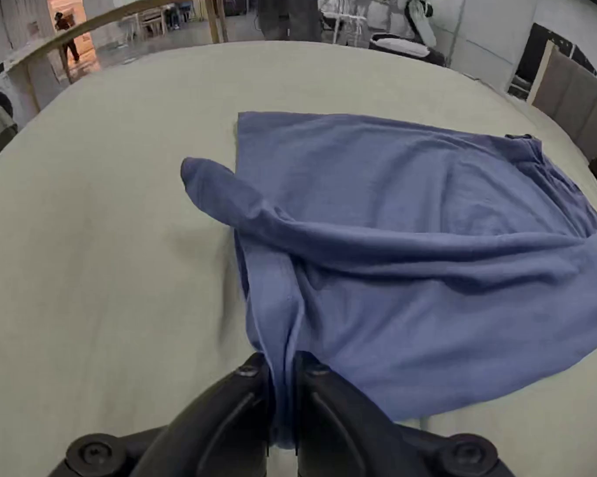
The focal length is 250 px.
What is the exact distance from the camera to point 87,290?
0.472 ft

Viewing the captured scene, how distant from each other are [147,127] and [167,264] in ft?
0.807

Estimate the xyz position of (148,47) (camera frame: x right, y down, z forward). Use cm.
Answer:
(-270.6, -363.8, 316.7)

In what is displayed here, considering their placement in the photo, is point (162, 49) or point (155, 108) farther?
point (162, 49)

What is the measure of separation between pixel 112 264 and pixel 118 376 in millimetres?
88

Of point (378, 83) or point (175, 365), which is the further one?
point (378, 83)

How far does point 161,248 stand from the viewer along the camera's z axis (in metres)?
0.172

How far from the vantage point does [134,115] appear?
0.316 meters

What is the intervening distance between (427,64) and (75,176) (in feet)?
3.452

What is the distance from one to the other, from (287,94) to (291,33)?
3.373 m

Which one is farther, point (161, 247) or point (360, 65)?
point (360, 65)

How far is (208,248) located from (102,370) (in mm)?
118

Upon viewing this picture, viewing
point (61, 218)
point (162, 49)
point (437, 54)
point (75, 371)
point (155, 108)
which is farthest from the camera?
point (162, 49)

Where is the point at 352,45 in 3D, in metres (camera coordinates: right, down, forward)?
(0.716, -2.420, 2.481)

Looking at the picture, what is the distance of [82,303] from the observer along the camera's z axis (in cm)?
13.7

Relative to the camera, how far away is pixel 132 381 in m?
0.114

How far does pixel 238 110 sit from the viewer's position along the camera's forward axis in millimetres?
305

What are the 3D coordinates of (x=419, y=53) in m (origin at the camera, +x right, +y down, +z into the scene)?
(1.104, -1.646, 1.664)

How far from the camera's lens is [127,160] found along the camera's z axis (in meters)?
0.240

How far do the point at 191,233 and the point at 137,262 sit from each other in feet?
0.160

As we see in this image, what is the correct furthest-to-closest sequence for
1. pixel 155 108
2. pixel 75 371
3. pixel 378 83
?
pixel 378 83
pixel 155 108
pixel 75 371

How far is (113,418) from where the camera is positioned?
0.098m

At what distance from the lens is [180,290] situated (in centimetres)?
15.3
